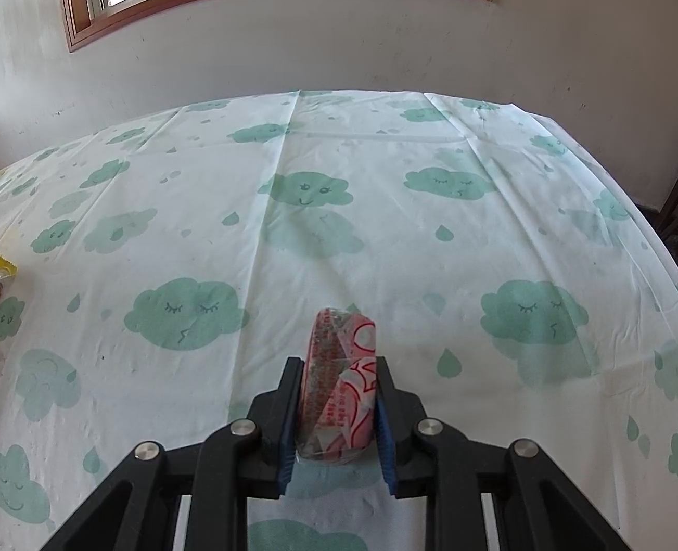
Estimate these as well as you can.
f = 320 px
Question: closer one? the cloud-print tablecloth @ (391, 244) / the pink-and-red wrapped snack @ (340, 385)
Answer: the pink-and-red wrapped snack

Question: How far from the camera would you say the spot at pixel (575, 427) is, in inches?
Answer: approximately 4.1 inches

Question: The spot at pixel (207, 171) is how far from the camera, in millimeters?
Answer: approximately 245 millimeters

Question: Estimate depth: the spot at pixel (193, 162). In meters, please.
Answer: approximately 0.259 meters

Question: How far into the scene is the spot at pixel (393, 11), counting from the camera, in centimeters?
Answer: approximately 73.5 centimeters

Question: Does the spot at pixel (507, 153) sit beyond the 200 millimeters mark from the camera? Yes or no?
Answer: yes

